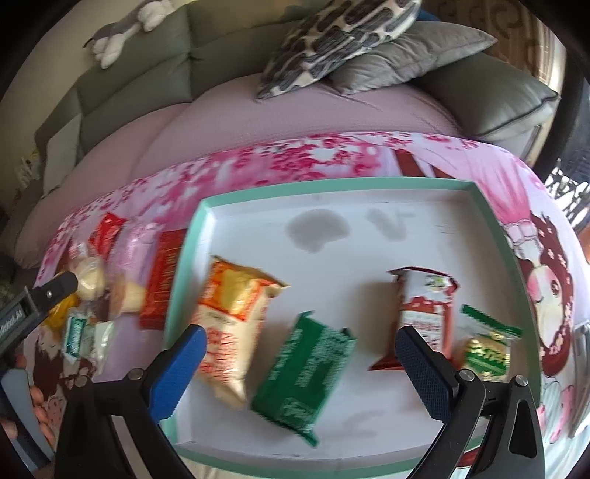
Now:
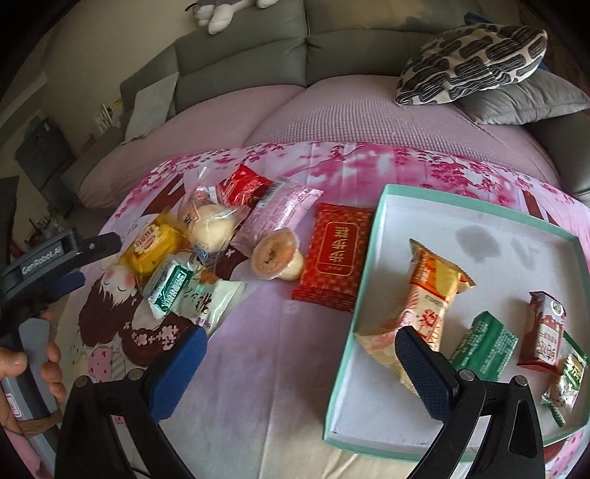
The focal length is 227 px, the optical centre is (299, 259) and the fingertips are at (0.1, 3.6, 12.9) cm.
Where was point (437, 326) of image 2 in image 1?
[224, 342]
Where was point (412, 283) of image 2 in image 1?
[197, 302]
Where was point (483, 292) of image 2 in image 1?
[318, 287]
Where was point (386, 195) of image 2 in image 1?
[206, 210]
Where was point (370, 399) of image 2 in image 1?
[208, 411]
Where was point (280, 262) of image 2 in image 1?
[119, 301]
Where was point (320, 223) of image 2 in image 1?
[158, 253]
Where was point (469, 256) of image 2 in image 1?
[301, 248]
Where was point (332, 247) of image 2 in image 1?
[163, 275]
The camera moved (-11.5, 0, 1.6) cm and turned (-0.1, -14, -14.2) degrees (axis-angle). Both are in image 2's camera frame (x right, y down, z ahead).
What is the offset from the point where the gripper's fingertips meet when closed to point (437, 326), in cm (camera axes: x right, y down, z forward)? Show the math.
In image 1: (224, 342)
Lens distortion: too large to triangulate
Depth by eye ≈ 12.2 cm
Right of the camera ≈ 8.9 cm
Down from the camera ≈ 4.3 cm
Offset = (right, down, depth) - fingertips = (8.9, 4.3, 12.2) - (0.1, 3.6, 12.9) = (8.8, 0.7, -0.7) cm
Would the fingertips close on that exact spot? no
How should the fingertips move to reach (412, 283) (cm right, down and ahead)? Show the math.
In image 1: (197, 302)
Lens distortion: too large to triangulate
Depth by eye ≈ 14.0 cm
Right of the camera ≈ 7.7 cm
Down from the camera ≈ 1.6 cm
Offset = (right, down, depth) - fingertips = (7.7, 1.6, 14.0) - (0.1, 3.6, 12.9) = (7.6, -2.0, 1.1) cm
Would the fingertips close on that exact spot? no
